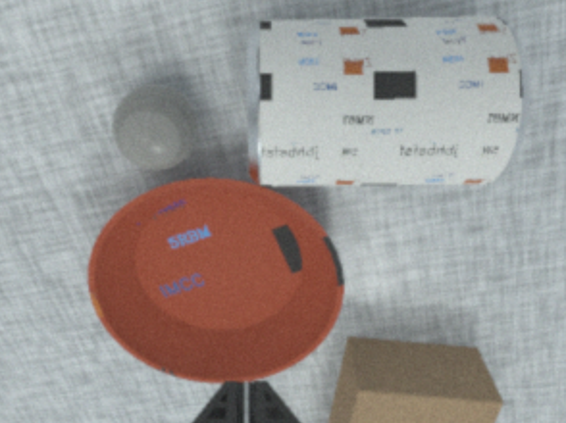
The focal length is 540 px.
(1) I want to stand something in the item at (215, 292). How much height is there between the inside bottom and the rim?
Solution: 2.4 centimetres
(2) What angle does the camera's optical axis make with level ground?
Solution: 59 degrees
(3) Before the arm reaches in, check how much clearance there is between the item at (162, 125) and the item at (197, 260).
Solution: 0.8 centimetres
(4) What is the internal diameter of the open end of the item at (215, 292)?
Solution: 13.6 centimetres
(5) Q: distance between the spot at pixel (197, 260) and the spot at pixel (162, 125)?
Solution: 10.4 centimetres
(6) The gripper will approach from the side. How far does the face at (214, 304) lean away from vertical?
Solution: 90 degrees
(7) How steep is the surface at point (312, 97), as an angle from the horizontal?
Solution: 24 degrees
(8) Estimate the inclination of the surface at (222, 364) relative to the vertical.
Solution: 34 degrees
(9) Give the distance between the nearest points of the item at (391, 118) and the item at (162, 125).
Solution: 2.6 centimetres
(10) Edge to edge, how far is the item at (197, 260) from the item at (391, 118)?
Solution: 0.7 centimetres
